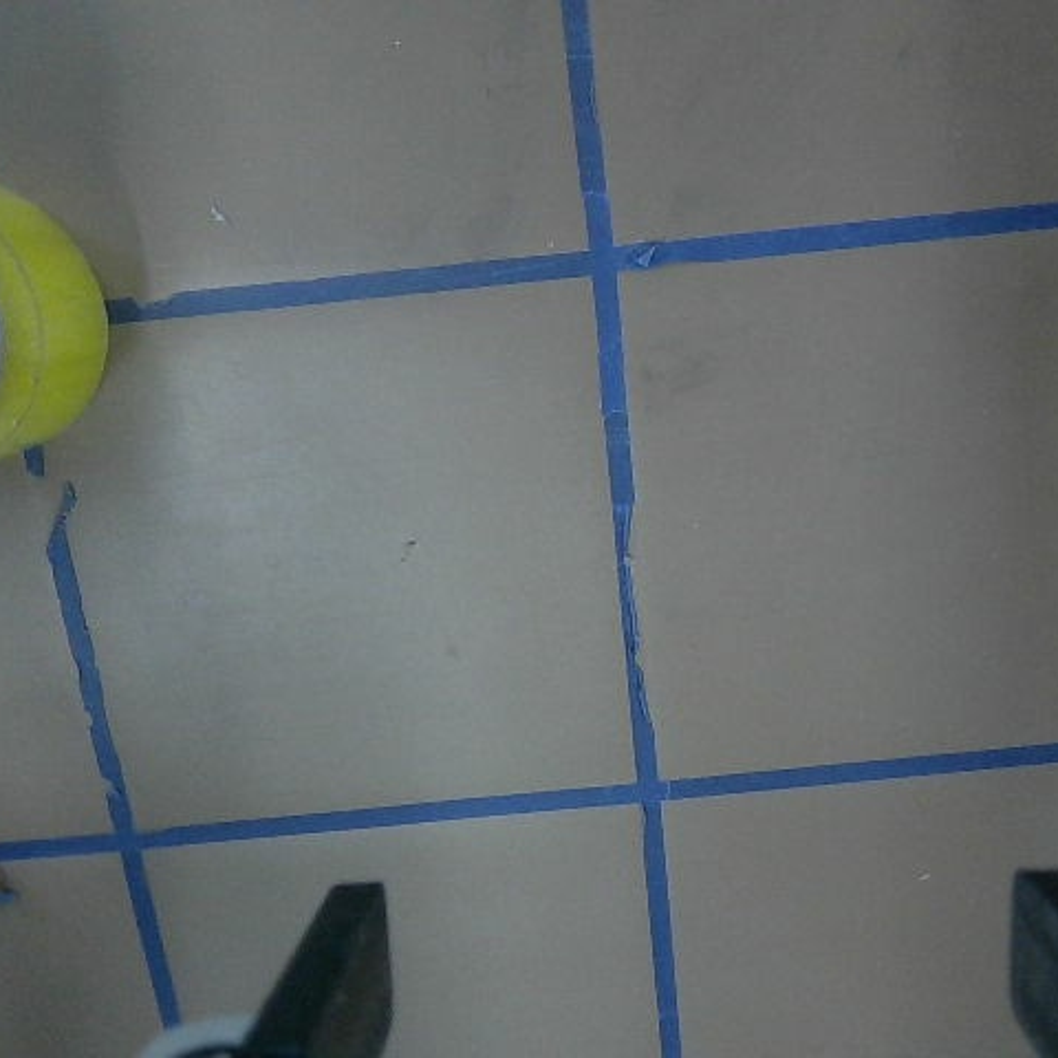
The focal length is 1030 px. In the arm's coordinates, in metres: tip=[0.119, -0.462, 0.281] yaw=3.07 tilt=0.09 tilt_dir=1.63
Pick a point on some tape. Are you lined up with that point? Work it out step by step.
Tape: at (36, 281)
Where the gripper would land: (638, 531)
Error right in the picture ≈ -0.220 m
Error up in the picture ≈ 0.110 m
Picture right, in the arm's axes = (cos(yaw), sin(yaw)) = (cos(3.07), sin(3.07)) = (-0.997, 0.072)
Picture up, in the arm's axes = (-sin(yaw), cos(yaw)) = (-0.072, -0.997)
Move = error right × picture right + error up × picture up = -0.220 × (-0.997, 0.072) + 0.110 × (-0.072, -0.997) = (0.211, -0.126) m
New position = tip + move = (0.119, -0.462) + (0.211, -0.126) = (0.330, -0.588) m
Distance to move = √(0.211² + (-0.126)²) = 0.246 m
Lined up (within 0.02 m)? 0.246 ≥ 0.02, so no
